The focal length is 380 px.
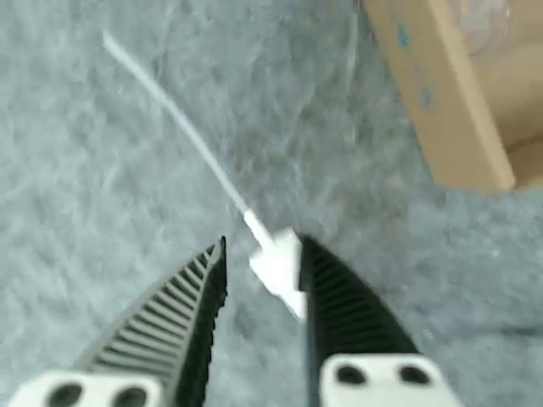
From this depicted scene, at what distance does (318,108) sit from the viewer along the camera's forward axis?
163 mm

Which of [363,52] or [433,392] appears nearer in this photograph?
[433,392]

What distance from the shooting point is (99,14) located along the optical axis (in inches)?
6.37

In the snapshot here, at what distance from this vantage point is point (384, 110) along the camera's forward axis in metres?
0.16

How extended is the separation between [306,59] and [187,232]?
0.297 ft

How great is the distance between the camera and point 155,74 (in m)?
0.16

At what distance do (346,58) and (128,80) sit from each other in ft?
0.30

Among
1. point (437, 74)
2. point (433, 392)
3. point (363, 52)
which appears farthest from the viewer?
point (363, 52)

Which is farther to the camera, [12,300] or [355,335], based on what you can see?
[12,300]

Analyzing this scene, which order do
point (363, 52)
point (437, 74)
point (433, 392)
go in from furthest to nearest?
point (363, 52), point (437, 74), point (433, 392)

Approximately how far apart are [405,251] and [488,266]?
37 millimetres

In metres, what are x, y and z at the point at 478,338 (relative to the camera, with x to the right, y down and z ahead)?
(0.095, 0.060, 0.175)

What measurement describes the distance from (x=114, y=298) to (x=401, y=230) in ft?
0.44

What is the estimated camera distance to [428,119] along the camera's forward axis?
0.15m

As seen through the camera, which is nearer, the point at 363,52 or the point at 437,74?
the point at 437,74

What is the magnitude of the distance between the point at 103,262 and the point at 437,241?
14.9cm

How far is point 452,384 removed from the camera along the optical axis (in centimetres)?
17.8

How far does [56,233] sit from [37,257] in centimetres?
1.4

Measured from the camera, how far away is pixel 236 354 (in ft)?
0.58

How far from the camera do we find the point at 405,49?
139 mm

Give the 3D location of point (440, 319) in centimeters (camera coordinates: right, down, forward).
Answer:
(7.7, 5.1, 17.4)

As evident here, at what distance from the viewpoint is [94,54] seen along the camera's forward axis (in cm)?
16.4

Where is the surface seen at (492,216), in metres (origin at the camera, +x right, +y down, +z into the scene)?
(0.097, 0.004, 0.168)
